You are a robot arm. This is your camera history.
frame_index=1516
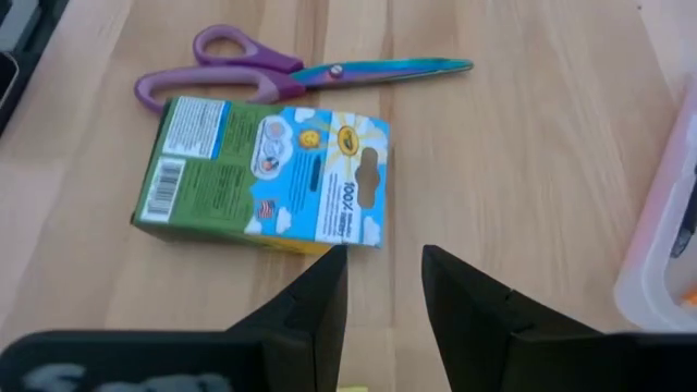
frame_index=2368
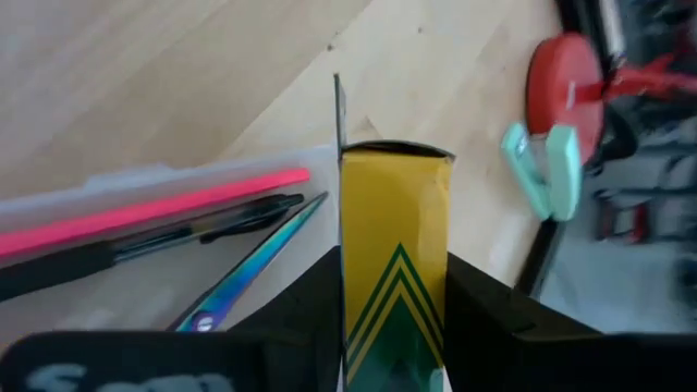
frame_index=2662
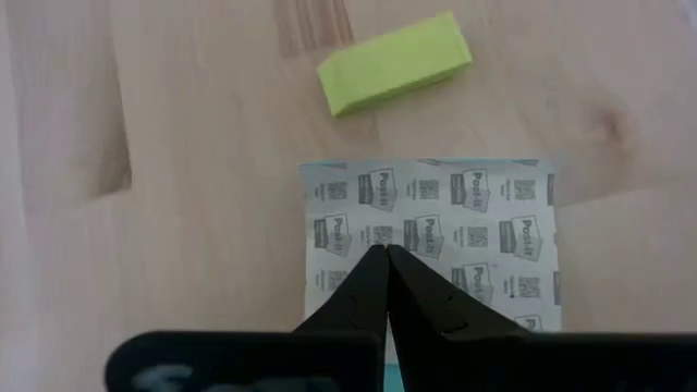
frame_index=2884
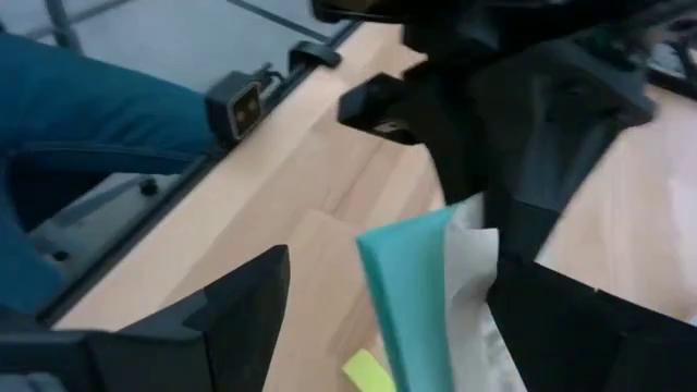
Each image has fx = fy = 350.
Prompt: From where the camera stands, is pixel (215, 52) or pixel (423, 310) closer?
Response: pixel (423, 310)

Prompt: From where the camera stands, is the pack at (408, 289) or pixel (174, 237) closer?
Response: the pack at (408, 289)

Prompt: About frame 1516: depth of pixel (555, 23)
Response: 25.7 centimeters

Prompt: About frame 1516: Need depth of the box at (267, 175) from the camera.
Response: 17.0 centimeters

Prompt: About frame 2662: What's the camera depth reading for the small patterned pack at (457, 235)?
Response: 11.4 centimeters

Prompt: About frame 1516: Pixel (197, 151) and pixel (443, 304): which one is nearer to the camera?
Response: pixel (443, 304)

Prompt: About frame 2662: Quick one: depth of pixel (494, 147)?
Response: 11.7 centimeters

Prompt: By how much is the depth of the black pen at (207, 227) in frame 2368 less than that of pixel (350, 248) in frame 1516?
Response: 2.5 centimeters

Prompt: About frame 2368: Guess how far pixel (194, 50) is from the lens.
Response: 15.8 centimeters

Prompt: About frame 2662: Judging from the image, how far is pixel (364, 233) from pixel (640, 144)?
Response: 9.3 centimeters

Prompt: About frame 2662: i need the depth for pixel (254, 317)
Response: 12.1 centimeters

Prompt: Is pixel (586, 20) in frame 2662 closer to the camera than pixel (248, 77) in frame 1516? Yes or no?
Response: yes

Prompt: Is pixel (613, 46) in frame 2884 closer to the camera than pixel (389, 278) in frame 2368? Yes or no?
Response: no

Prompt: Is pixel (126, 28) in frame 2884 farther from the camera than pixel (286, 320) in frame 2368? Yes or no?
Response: yes

